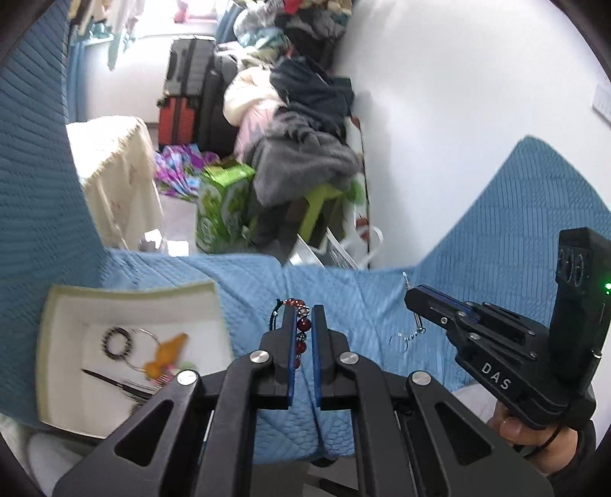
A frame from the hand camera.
Query: Find the distance between the spot at pixel (x=220, y=267) and the camera. Tell me briefly.
Result: Looks like 0.402 m.
Query: Find the distance between the spot at pixel (x=228, y=124) and the camera. Tell me briefly.
Result: Looks like 1.145 m.
Query: Find the distance between the spot at pixel (x=272, y=80) and the camera. Tell me briefly.
Result: Looks like 0.795 m.
Query: Find the distance between the spot at pixel (x=438, y=374) and the camera. Tell me briefly.
Result: Looks like 0.383 m.
Query: Find the distance between the spot at pixel (x=446, y=375) and the camera. Tell me briefly.
Result: Looks like 0.384 m.
Query: Find the distance between the spot at pixel (x=247, y=198) and the camera. Tell me briefly.
Result: Looks like 0.887 m.
Query: What's the distance from my viewpoint to the spot at pixel (x=323, y=156)? Tell me briefly.
Result: Close to 0.642 m.
